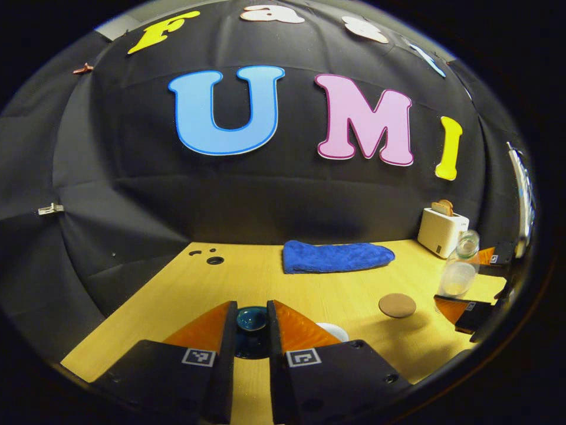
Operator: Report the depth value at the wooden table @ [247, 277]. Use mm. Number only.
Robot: 497
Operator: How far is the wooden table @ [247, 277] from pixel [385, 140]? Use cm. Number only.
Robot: 65.0
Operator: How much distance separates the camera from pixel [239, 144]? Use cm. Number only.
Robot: 49.4
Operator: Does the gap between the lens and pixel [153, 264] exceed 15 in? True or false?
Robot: True
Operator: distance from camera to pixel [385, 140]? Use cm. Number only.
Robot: 52.7
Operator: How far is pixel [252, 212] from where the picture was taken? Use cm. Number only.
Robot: 62.2
